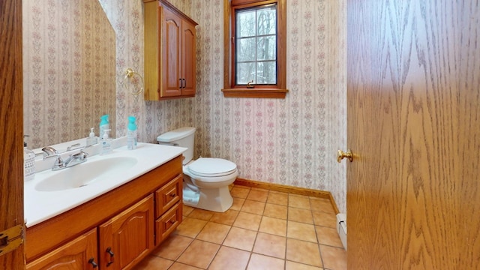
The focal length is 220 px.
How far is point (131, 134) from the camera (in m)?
1.650
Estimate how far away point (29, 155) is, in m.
1.056
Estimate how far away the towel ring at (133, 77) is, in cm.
186.9
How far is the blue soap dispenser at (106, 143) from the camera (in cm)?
150.8
